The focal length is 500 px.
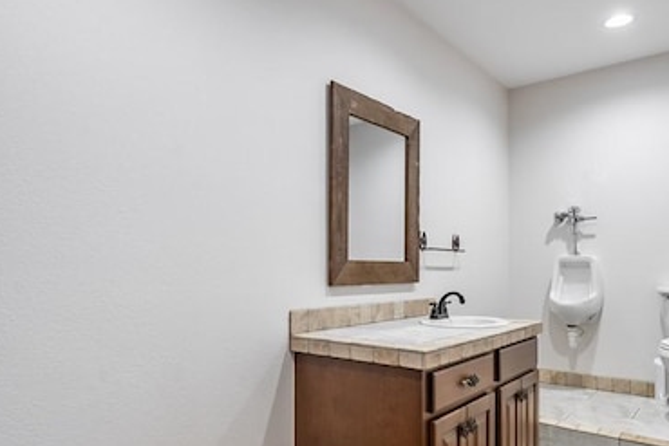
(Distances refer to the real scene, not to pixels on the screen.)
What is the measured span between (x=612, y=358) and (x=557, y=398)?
0.52 meters

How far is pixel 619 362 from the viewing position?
10.7 feet

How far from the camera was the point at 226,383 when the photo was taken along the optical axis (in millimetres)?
1602

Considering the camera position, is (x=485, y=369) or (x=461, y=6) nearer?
(x=485, y=369)

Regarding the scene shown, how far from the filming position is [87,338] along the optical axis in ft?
4.16

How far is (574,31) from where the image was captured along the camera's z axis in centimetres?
298

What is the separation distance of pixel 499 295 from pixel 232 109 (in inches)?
102

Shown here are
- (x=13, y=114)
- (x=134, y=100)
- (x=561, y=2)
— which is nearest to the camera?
(x=13, y=114)

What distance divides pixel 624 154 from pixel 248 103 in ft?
8.96

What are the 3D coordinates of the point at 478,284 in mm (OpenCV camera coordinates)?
(946, 422, 3287)

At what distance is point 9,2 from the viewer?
1222 millimetres

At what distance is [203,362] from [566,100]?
10.5ft

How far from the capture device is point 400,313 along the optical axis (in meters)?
2.47

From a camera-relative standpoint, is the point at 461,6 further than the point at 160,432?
Yes

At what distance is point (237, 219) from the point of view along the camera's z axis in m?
1.70

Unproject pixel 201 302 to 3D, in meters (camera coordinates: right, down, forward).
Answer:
(-0.43, 0.26, 1.55)

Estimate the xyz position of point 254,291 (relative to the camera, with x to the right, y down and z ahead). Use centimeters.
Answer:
(-29, 25, 174)

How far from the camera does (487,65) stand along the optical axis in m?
3.48

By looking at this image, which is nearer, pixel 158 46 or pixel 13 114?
pixel 13 114

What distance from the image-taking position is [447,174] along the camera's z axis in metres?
3.03

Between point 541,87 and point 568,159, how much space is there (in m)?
0.58

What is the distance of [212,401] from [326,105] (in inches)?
49.5

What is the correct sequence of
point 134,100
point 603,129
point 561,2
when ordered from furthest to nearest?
1. point 603,129
2. point 561,2
3. point 134,100
